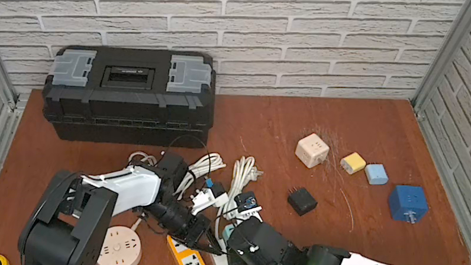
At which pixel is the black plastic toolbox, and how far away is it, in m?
(124, 97), 1.000 m
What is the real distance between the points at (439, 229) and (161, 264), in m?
0.638
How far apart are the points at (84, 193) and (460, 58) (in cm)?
101.1
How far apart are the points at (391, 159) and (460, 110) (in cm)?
20.8
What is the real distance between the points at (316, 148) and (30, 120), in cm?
77.0
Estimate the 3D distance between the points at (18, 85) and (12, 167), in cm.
28.0
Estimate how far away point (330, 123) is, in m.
1.189
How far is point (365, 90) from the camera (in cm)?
126.1
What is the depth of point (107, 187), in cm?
60.4
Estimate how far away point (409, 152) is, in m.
1.127
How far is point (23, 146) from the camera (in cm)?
112.8
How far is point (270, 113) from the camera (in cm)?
120.8
